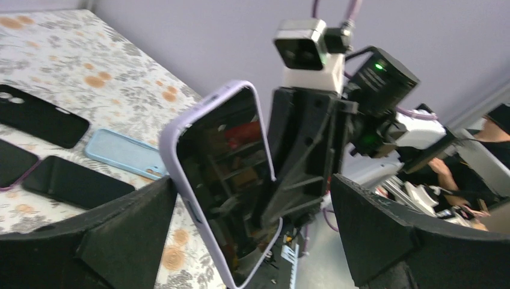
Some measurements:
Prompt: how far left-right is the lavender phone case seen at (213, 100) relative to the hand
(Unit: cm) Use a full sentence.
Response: Laterally, the lavender phone case seen at (213, 100) lies away from the gripper tips by 2.1 centimeters left.

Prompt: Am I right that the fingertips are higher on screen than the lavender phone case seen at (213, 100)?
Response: No.

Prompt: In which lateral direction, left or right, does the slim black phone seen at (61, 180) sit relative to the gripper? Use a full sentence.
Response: To line up with the slim black phone seen at (61, 180), the gripper must shift left.

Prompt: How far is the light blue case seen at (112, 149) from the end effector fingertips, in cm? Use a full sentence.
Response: From the fingertips, the distance to the light blue case seen at (112, 149) comes to 44.4 centimeters.

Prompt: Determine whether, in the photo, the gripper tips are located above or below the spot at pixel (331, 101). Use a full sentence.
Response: In the photo, the gripper tips are below the spot at pixel (331, 101).

